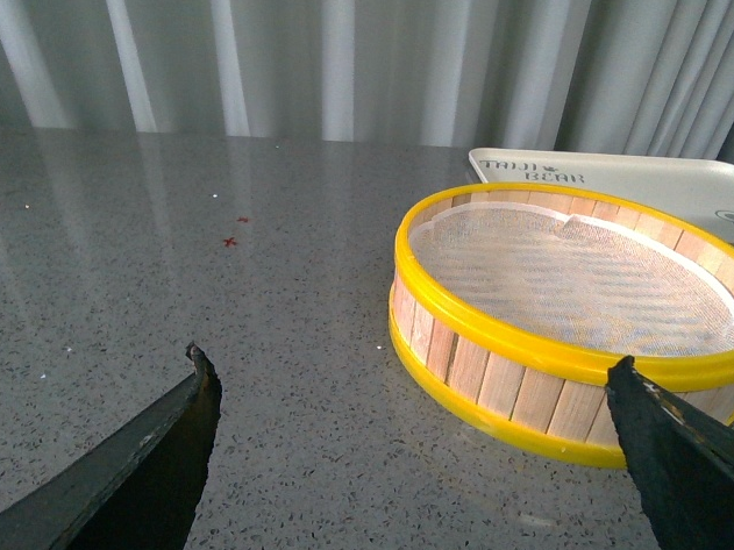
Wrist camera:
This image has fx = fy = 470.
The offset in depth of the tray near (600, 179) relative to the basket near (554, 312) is 33.9 cm.
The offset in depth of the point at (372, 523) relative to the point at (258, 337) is -10.4 cm.
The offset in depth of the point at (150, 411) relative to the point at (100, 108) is -63.3 cm.
